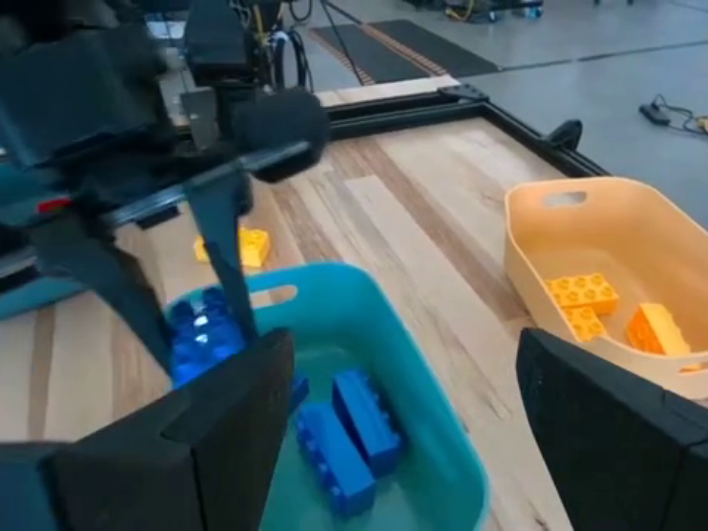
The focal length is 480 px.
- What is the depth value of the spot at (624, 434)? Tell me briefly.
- I'd estimate 6.8 centimetres.
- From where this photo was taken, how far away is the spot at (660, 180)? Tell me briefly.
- 232.2 centimetres.
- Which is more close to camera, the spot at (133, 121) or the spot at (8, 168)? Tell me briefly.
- The spot at (133, 121) is in front.
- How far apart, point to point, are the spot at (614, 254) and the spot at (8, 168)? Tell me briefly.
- About 62.7 centimetres, straight-line.
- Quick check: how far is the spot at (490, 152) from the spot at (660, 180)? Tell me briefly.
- Roughly 215.8 centimetres.
